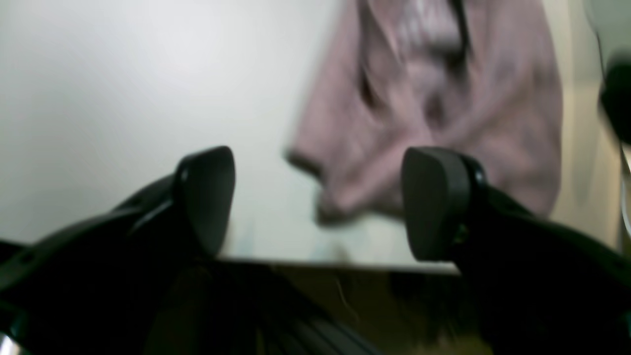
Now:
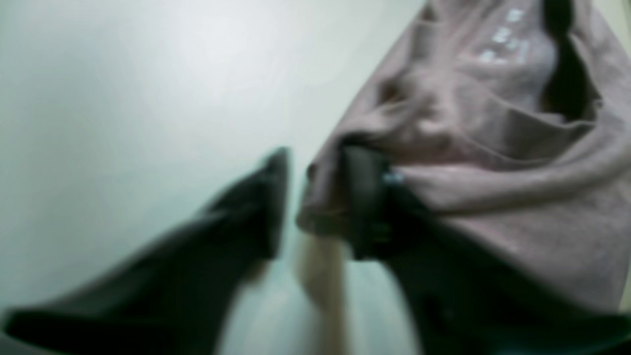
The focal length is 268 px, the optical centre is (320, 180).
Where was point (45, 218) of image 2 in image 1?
out of view
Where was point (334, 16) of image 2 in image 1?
out of view
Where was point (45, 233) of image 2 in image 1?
out of view
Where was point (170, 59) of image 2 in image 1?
out of view
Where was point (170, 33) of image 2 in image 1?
out of view
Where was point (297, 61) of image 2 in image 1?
out of view
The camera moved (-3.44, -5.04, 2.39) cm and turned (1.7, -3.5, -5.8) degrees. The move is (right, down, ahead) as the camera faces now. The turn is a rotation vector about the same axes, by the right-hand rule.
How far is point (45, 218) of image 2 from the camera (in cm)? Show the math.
Match in image 1: out of view, so can't triangulate
Depth by eye ≈ 8.3 cm
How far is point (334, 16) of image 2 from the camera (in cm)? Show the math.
Match in image 1: out of view, so can't triangulate
Depth by eye ≈ 13.7 cm
